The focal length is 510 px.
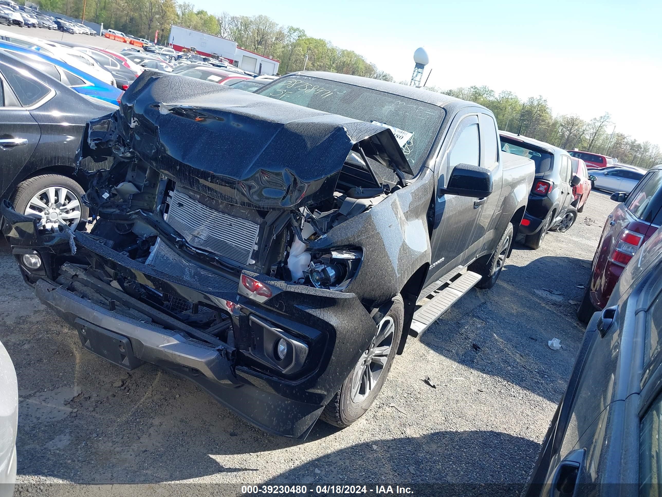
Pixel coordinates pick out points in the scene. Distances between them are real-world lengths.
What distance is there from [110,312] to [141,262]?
2.34 feet

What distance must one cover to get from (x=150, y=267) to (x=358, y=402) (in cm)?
151

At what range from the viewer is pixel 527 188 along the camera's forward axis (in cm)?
639

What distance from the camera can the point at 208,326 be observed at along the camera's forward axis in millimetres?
2977

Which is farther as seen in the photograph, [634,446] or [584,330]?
[584,330]

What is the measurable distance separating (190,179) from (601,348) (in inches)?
91.3

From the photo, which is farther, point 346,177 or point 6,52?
point 6,52

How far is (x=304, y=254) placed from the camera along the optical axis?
278cm

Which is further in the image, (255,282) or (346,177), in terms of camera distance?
(346,177)

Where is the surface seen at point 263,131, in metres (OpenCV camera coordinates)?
(-0.39, -0.68, 2.94)

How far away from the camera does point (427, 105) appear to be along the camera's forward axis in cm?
409

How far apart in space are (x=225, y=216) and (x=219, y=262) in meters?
0.29

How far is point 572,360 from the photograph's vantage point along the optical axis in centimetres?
514

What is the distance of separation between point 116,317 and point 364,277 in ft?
4.32

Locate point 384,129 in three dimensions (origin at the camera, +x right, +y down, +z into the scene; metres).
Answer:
(0.31, -0.70, 2.96)

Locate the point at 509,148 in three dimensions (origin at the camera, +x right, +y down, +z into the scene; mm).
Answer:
(3098, -1736, 8789)

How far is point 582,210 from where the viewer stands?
1427cm

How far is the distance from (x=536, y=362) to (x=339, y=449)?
2.67 metres

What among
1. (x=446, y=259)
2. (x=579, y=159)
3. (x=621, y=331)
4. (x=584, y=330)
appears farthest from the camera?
(x=579, y=159)

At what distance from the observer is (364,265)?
2.69m

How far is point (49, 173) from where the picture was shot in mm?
4688

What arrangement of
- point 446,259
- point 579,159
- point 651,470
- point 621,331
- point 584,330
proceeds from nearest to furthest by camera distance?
1. point 651,470
2. point 621,331
3. point 446,259
4. point 584,330
5. point 579,159

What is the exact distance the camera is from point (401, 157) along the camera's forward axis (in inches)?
123
